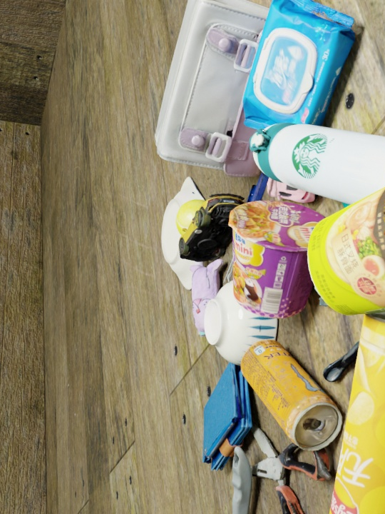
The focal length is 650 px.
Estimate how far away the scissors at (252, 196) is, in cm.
81.2
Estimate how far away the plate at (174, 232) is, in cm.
111.7
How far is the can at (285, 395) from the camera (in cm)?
70.9
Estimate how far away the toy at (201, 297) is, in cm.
97.4
